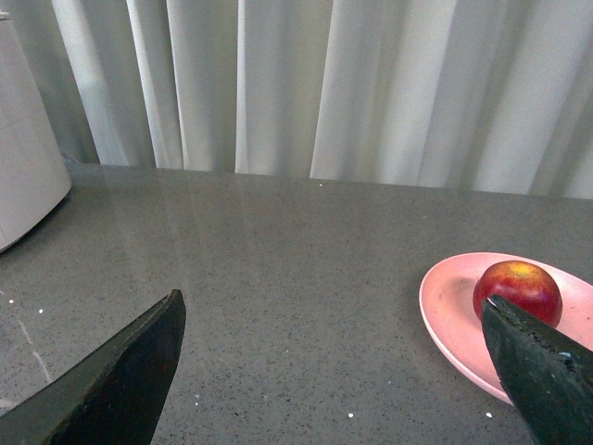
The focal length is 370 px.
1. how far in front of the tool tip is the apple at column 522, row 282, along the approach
8.3 in or so.
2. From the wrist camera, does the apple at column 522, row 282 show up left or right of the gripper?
Looks like right.
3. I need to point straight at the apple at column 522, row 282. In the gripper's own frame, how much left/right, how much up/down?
Go 8.6 in right and 6.3 in down.
